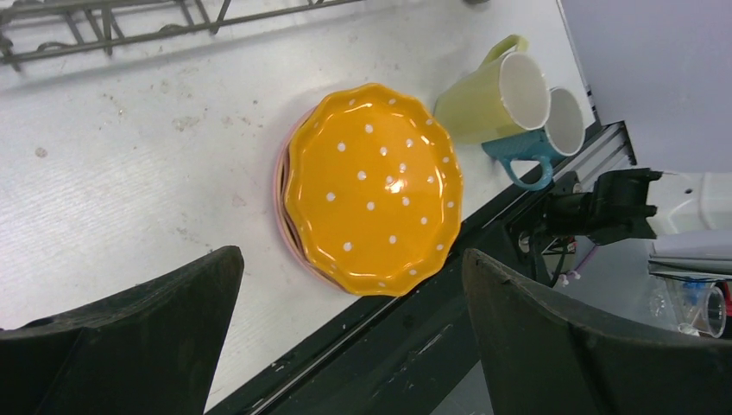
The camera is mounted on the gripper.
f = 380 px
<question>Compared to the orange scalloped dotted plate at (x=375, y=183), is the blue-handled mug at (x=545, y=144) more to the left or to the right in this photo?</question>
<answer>Right.</answer>
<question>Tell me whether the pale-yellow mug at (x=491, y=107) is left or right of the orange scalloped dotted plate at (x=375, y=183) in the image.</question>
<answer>Right.</answer>
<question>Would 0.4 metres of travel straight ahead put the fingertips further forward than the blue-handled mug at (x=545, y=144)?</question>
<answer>Yes.</answer>
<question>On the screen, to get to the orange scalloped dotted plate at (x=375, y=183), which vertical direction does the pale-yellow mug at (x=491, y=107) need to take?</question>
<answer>Down.</answer>
